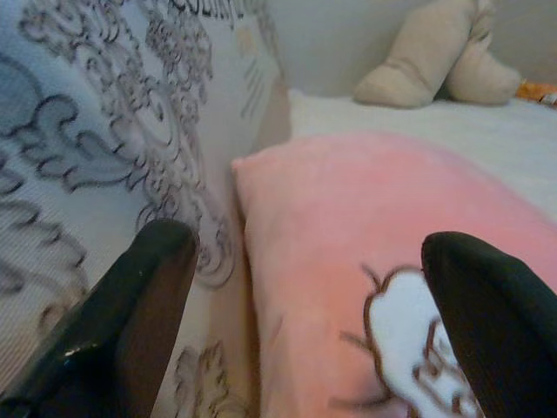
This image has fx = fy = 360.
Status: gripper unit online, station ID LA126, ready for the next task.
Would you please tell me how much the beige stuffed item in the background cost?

I'm sorry, but I can't tell its price from a photo.

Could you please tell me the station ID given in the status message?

The station ID is LA126.

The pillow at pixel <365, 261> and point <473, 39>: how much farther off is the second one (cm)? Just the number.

86.0

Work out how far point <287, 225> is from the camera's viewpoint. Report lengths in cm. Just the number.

23.4

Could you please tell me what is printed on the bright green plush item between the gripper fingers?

It's actually pink, with a white patch and dark lines.

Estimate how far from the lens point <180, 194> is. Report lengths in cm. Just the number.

23.1

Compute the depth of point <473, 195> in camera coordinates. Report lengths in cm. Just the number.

23.9

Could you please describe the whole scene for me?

A soft pink plush item with a white patch and dark stitched lines rests on a pale surface, next to a light upright fabric panel with an ornate dark pattern. A beige stuffed item sits in the background against a plain wall. Two dark gripper fingers reach in from the lower left and right.

